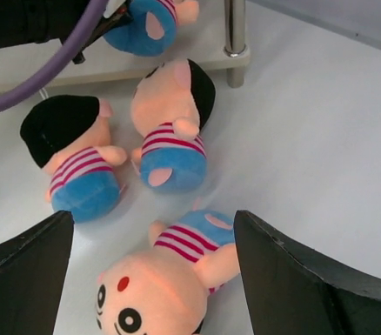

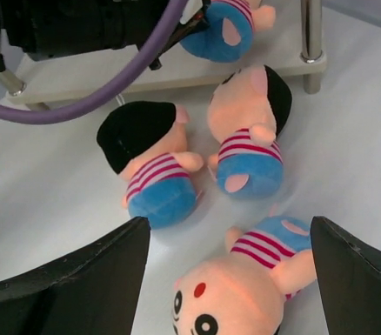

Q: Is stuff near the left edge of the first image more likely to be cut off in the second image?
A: no
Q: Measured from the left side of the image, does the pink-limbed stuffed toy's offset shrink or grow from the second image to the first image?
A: shrink
